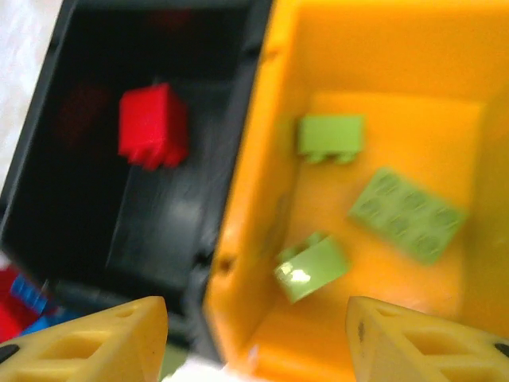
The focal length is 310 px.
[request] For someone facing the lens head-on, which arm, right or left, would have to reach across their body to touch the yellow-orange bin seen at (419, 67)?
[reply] right
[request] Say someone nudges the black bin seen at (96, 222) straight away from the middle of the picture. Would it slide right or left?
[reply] left
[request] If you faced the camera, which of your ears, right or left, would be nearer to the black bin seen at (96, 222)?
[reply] right
